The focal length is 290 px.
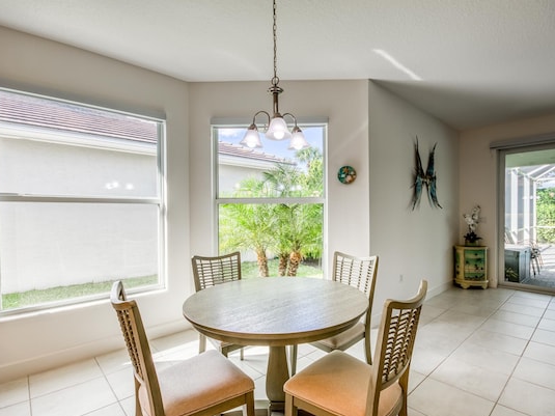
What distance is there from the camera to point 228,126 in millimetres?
3236

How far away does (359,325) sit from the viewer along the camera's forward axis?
84.2 inches

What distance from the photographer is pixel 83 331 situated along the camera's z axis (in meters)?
2.61

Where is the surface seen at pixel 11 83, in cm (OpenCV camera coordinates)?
(-206, -97, 237)

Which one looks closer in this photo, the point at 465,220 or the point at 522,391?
the point at 522,391

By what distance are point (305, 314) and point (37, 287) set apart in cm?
242

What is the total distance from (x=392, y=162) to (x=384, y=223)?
30.3 inches

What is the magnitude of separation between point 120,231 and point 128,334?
1.93 meters

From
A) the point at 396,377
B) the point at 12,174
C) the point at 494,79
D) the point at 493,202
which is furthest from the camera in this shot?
the point at 493,202

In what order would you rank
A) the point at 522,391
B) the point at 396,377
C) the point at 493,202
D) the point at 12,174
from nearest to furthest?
the point at 396,377, the point at 522,391, the point at 12,174, the point at 493,202

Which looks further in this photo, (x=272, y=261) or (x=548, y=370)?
(x=272, y=261)

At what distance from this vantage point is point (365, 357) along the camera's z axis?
2.27m

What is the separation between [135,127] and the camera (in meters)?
3.02

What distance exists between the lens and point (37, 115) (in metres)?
2.56

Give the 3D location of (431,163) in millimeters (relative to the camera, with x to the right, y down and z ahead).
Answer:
(2251, -649, 4128)

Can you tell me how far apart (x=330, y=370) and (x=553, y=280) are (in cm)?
481

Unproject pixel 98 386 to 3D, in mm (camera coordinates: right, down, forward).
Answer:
(-1317, 1319, 2176)

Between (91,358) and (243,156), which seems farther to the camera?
(243,156)

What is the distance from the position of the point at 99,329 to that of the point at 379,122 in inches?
139

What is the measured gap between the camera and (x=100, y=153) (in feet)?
9.28

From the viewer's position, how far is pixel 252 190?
328 centimetres

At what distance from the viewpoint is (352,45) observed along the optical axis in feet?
8.07

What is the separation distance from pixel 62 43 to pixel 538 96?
5.16 meters
